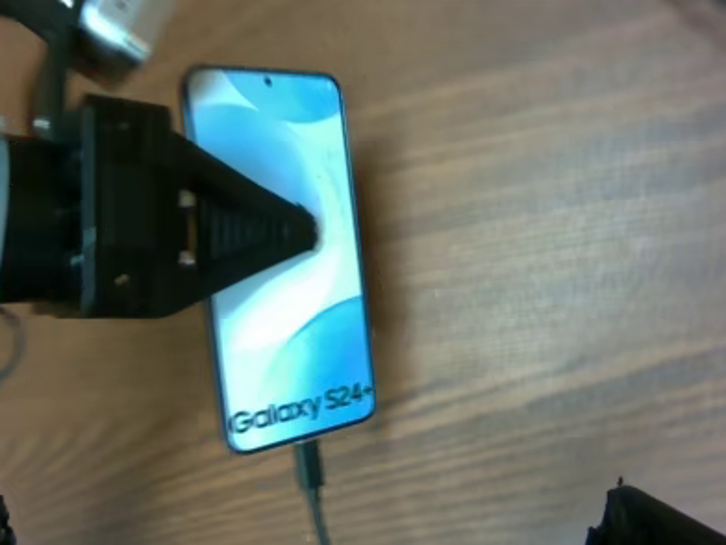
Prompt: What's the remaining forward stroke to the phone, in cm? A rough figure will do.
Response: 18

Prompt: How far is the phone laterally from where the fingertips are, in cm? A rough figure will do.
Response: 2 left

